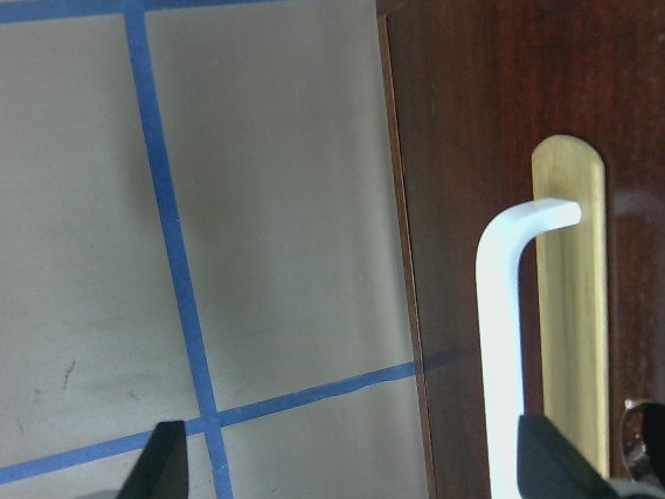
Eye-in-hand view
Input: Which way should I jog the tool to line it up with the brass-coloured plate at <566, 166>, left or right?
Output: Right
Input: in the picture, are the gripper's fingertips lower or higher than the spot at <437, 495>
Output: Higher
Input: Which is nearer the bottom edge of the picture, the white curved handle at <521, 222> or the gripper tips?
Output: The gripper tips
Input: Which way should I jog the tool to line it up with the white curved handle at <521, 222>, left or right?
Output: Right
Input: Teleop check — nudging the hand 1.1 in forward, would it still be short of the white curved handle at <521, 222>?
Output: No
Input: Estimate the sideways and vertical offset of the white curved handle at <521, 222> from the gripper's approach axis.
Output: Right 5.4 cm and up 6.0 cm
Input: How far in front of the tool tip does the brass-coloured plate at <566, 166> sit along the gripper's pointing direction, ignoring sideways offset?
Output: 2.2 cm
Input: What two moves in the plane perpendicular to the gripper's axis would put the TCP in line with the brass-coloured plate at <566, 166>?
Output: Right 7.1 cm and up 7.8 cm
